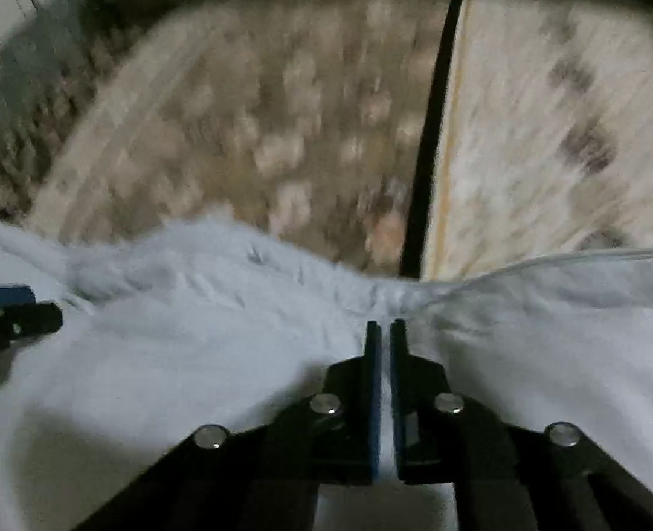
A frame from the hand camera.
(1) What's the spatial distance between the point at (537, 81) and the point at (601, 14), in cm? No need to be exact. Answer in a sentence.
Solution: Between the point at (537, 81) and the point at (601, 14), the distance is 21 cm.
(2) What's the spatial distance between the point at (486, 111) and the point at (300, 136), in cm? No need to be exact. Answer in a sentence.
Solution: Between the point at (486, 111) and the point at (300, 136), the distance is 17 cm.
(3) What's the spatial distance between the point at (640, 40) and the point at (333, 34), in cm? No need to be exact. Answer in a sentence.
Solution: Between the point at (640, 40) and the point at (333, 34), the distance is 39 cm.
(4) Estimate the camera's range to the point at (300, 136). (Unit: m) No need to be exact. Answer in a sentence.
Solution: The camera sees the point at (300, 136) at a depth of 0.32 m.
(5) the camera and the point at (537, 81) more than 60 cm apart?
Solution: no
